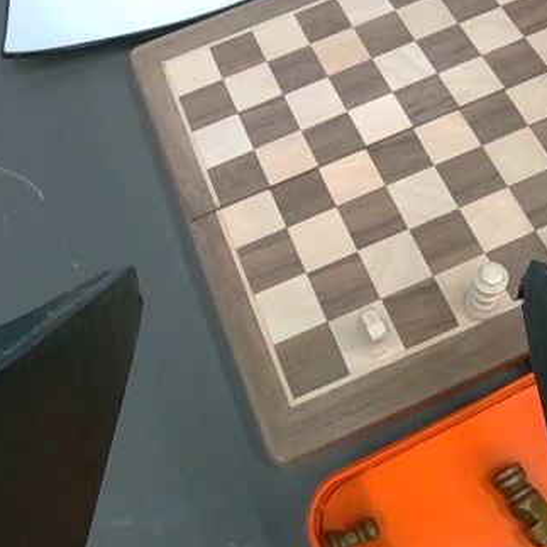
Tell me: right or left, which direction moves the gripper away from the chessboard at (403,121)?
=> Left
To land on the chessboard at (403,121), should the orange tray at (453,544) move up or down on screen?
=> Up
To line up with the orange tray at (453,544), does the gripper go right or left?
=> Right
